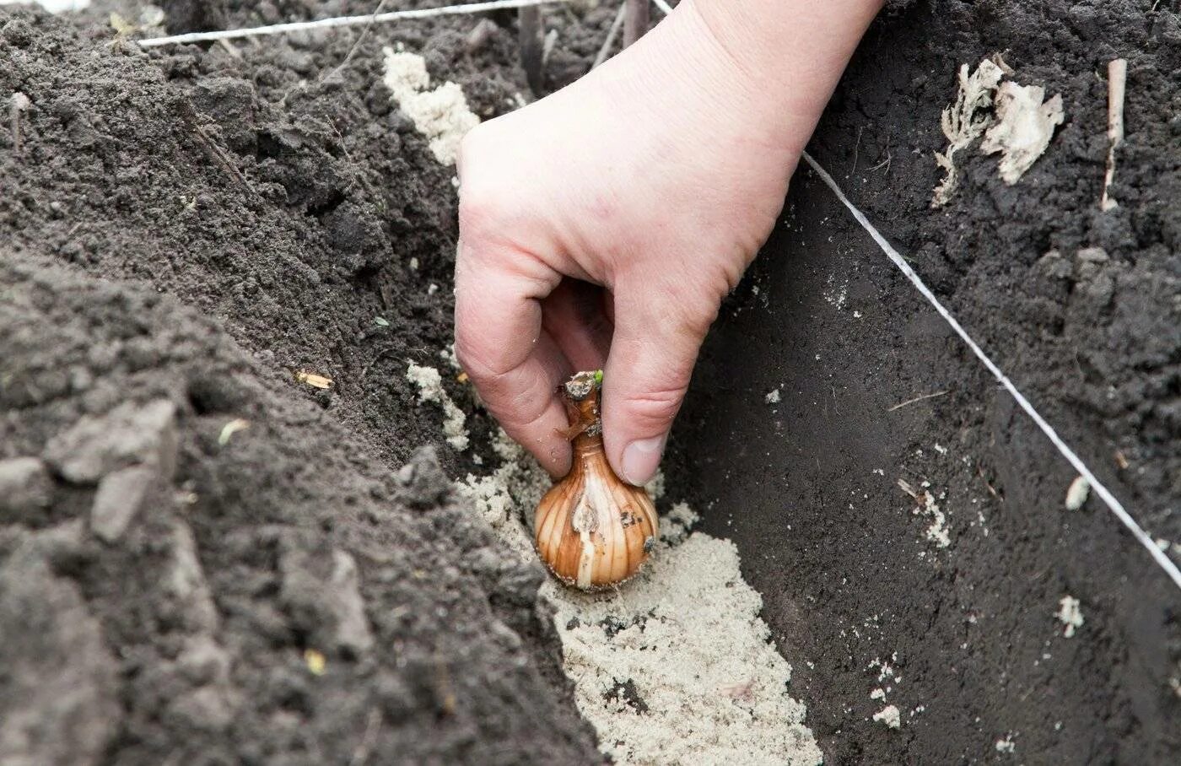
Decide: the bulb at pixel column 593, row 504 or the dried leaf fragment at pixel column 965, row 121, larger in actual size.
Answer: bulb
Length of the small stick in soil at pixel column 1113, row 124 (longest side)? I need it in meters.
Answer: 0.040
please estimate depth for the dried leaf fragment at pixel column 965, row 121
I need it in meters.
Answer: 0.429
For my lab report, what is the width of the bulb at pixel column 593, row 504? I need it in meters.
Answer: 0.035
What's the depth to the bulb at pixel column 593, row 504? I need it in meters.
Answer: 0.464
